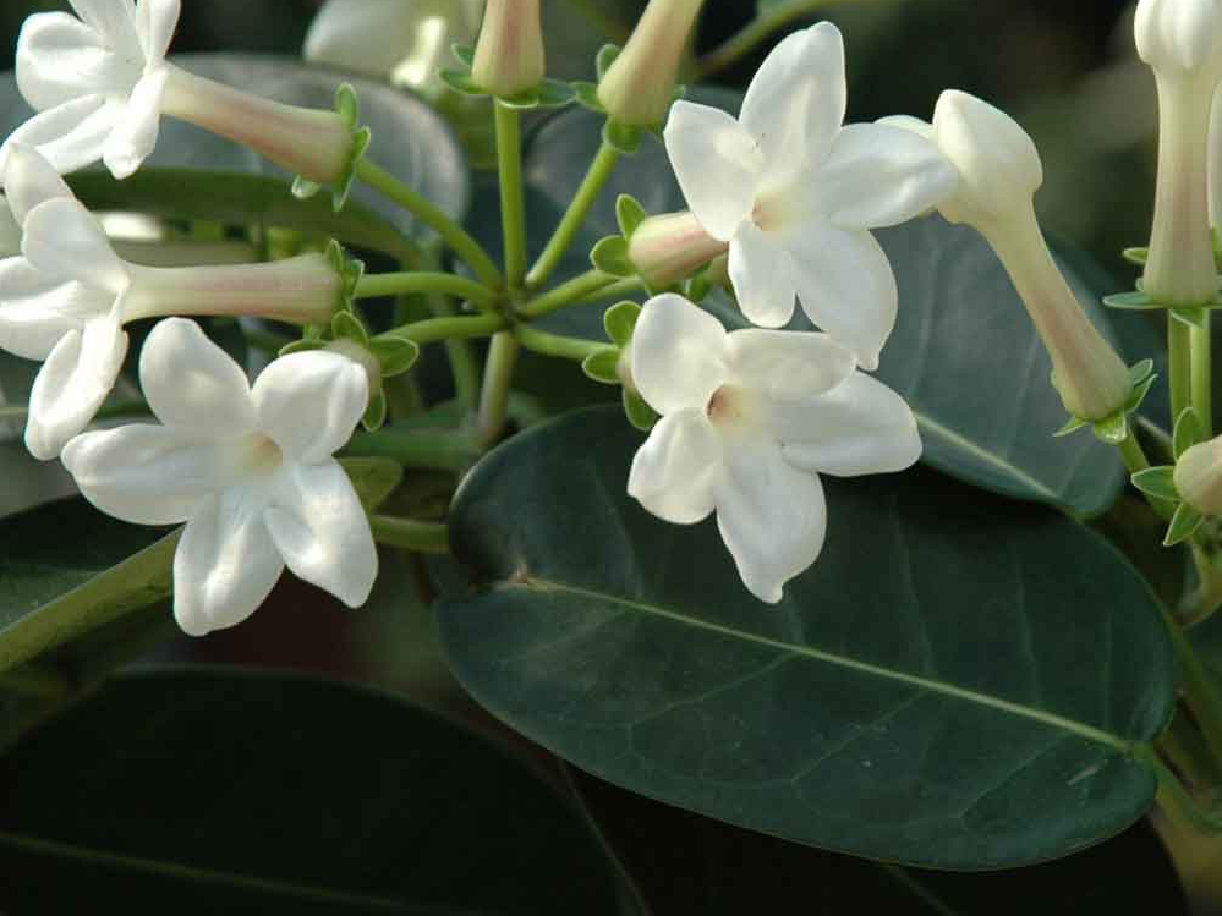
Compare the green stem at (x=510, y=190) with the dark green glossy leaf at (x=829, y=679) and say which is bigger. Reply in plain English. Answer: When the green stem at (x=510, y=190) is compared to the dark green glossy leaf at (x=829, y=679), the one with the greater longest dimension is the dark green glossy leaf.
I'd like to know the width of the green stem at (x=510, y=190). No need to be exact. Reply in plain English. Answer: To grasp the green stem at (x=510, y=190), the gripper must open about 3 millimetres.
What's the distance between the star-shaped white flower at (x=806, y=191) and the dark green glossy leaf at (x=829, y=679)? No need to be exact. Reply in plain English. Answer: Straight-line distance, the star-shaped white flower at (x=806, y=191) to the dark green glossy leaf at (x=829, y=679): 66 millimetres.
Give your best guess for how wide the dark green glossy leaf at (x=829, y=679) is. No need to be exact. Reply in plain English. Answer: The dark green glossy leaf at (x=829, y=679) is approximately 48 millimetres in width.
Please give distance of the green stem at (x=510, y=190) from the flower bud at (x=1189, y=80). No need to be exact. Reply in plain English. Answer: The distance from the green stem at (x=510, y=190) to the flower bud at (x=1189, y=80) is 96 millimetres.
Can you tell whether the star-shaped white flower at (x=806, y=191) is broader than 58 millimetres? (Y/N) Answer: N
Depth to the flower bud at (x=1189, y=80), please. No need to be exact. Reply in plain English. Answer: Along the camera's viewing axis, the flower bud at (x=1189, y=80) is 404 millimetres out.
